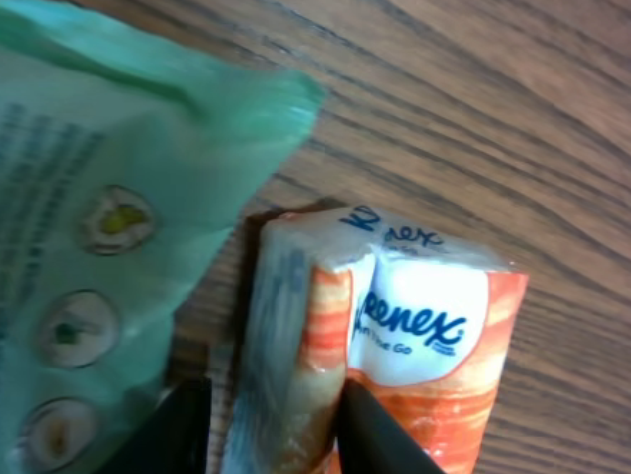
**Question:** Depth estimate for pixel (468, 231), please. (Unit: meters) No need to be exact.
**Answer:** About 0.11 m.

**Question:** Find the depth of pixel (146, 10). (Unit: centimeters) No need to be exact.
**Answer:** Roughly 8 cm from the viewpoint.

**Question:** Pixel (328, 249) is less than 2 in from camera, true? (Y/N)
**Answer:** N.

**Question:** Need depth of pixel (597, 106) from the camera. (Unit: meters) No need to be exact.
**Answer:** About 0.12 m from the camera.

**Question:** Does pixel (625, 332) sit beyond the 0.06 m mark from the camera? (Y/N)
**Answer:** Y.

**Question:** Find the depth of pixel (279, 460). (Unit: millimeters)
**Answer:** Looks like 78 mm.

